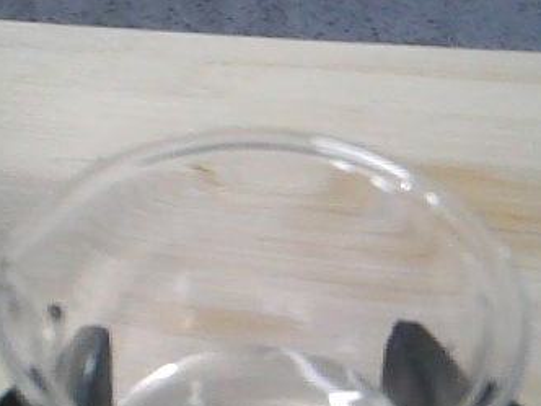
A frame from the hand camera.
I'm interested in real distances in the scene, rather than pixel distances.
The estimated distance from point x=79, y=326 to point x=194, y=28 is 16.1 centimeters.
Of point x=302, y=168 and point x=48, y=28, the shallower in depth is point x=302, y=168.
Measured in 3D, the distance from point x=463, y=245 to point x=499, y=178 is 2.3 centimeters.
The camera is separated from point x=463, y=245 by 16.6 centimeters.
